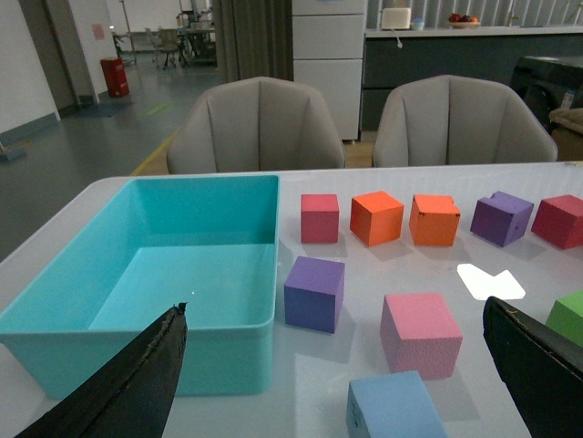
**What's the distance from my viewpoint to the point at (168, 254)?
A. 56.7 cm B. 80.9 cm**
A

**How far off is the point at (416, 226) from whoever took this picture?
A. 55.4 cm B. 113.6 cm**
A

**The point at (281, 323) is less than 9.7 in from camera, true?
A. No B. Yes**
A

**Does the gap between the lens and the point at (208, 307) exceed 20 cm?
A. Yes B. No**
A

